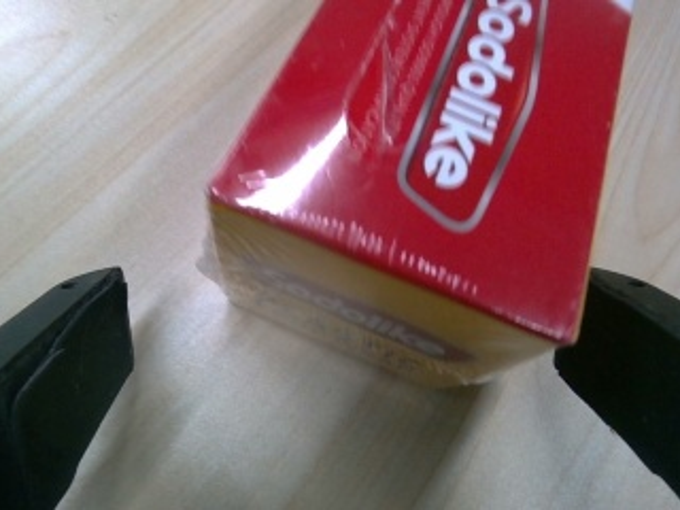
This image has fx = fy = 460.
Question: Along the viewing direction, how far away is pixel 453,477? Give it in m.
Answer: Around 0.102 metres.

Question: What's the as-the-crow-flies distance from pixel 71,287 to pixel 360,86? Give it in m.
Answer: Around 0.059 metres.

Question: Say the depth of pixel 83,347. Give it in m.
Answer: Around 0.068 metres.

Question: Compute the depth difference, pixel 73,28 minus pixel 71,287. Give it in m.
Answer: Around 0.056 metres.

Question: Identify the one closer to the camera: pixel 90,196 or pixel 360,86.
Answer: Pixel 360,86.

Question: How far back from the lens is pixel 205,453? Give it in m.
Answer: Around 0.096 metres.

